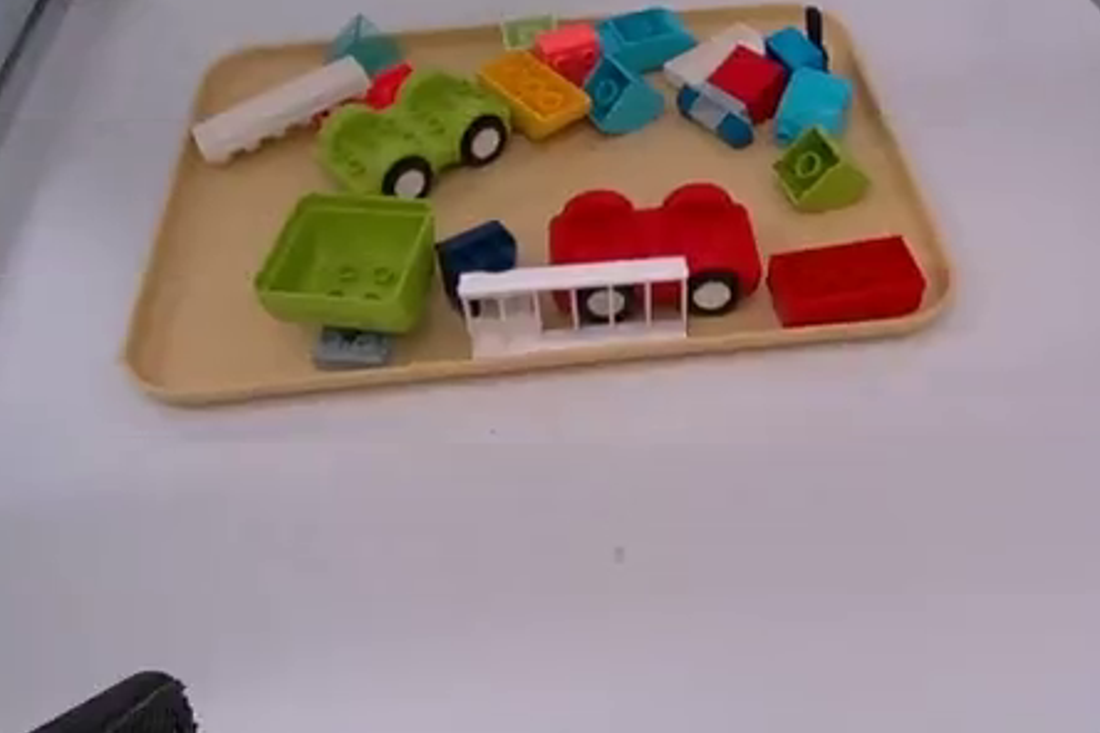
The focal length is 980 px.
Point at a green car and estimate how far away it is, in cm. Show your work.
Position in the image: (442, 122)
Endpoints: (332, 175), (496, 99)
Size in pixels = sqrt((496 - 332)^2 + (175 - 99)^2) = 181 px
True size ≈ 9.4 cm
Distance from the camera = focal length * true size / size in pixels = 980 * 9.4 / 181 = 50.9 cm
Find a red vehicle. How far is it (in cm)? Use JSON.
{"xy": [702, 226], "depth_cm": 44.8}
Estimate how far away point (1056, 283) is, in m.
0.47
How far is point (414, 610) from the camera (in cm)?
36.2
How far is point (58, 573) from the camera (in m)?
0.37
